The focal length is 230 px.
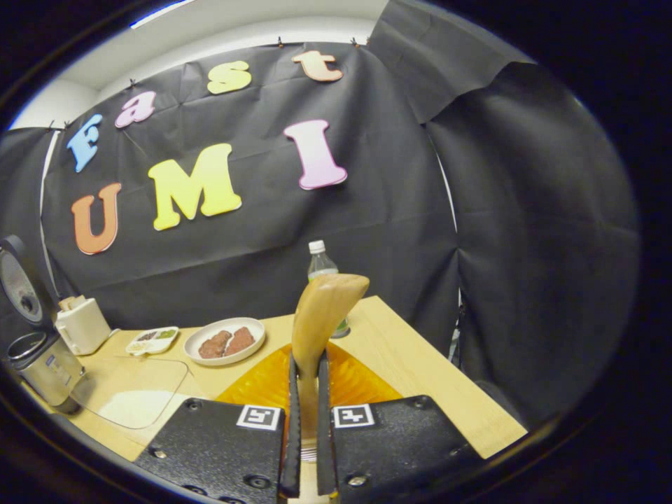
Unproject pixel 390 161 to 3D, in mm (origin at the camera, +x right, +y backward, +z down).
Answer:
(205, -735, -367)

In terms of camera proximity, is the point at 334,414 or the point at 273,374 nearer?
the point at 334,414

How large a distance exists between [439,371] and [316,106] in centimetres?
97.0

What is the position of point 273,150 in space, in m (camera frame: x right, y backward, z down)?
(-0.209, -0.699, -0.413)

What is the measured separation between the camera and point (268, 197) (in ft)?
2.306

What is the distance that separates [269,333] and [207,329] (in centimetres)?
17.1

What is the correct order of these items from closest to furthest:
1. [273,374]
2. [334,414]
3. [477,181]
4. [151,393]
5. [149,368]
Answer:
1. [334,414]
2. [273,374]
3. [151,393]
4. [149,368]
5. [477,181]

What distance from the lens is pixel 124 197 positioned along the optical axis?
21.40 inches

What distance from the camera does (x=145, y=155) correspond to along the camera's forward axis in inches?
22.34

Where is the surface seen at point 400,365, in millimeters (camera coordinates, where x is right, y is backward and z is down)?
(107, -302, 198)

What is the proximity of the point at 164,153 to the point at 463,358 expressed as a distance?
1633mm

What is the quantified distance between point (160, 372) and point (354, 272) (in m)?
0.655

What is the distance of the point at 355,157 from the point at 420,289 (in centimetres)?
58.2

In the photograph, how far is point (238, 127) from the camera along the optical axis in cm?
67.1

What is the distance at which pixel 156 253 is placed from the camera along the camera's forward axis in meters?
0.617

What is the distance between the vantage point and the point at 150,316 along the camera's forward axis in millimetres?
600

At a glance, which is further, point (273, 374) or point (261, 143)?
point (261, 143)

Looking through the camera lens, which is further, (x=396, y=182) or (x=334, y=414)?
(x=396, y=182)

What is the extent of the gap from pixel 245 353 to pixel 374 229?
1.884 ft

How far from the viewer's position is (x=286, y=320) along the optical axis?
21.79 inches

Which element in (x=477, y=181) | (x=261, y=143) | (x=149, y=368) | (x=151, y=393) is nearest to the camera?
(x=151, y=393)

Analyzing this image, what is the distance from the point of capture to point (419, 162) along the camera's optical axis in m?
0.733

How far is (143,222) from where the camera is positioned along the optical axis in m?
0.593
